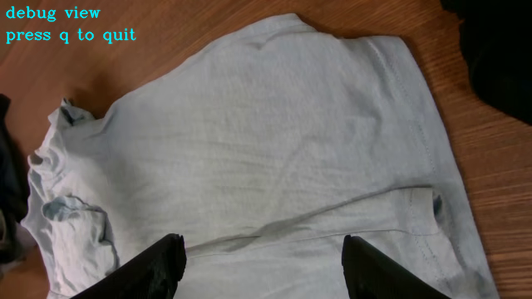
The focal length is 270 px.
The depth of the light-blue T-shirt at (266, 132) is 10.3 in.
